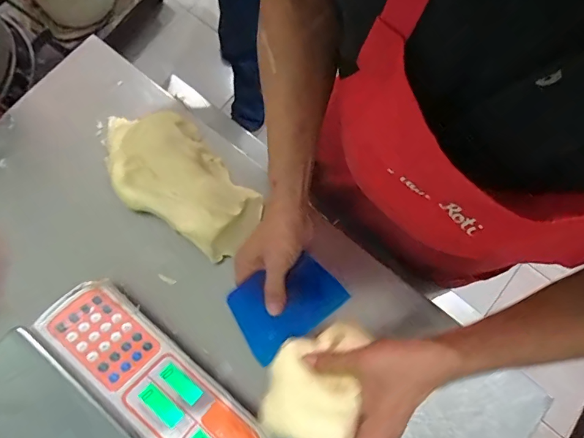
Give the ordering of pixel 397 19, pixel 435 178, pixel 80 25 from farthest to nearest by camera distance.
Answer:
1. pixel 80 25
2. pixel 435 178
3. pixel 397 19

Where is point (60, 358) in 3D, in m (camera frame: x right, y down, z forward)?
(-0.270, 0.162, 0.489)

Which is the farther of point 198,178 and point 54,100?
point 54,100

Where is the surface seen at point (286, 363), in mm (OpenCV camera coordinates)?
(-6, 151, 439)

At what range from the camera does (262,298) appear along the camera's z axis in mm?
514

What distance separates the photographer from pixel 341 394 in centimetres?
40.8

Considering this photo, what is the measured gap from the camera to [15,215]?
669mm

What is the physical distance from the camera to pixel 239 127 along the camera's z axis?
147.9cm

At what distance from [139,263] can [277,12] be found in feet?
1.321

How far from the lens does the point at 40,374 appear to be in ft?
1.553

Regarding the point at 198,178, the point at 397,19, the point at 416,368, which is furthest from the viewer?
the point at 198,178

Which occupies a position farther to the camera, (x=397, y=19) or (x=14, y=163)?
(x=14, y=163)

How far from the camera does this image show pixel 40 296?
66.3 centimetres

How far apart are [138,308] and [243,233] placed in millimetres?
173

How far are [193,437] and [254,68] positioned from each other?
1035mm

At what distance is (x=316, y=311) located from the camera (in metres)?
0.505

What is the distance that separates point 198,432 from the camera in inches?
19.42

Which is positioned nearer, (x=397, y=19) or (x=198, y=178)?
(x=397, y=19)

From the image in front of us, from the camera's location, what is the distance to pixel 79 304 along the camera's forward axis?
1.743ft

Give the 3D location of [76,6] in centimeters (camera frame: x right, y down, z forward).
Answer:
(-75.7, -74.8, 147.8)

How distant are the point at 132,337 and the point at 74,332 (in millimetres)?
68

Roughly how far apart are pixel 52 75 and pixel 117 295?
39.2cm

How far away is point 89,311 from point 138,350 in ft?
0.262
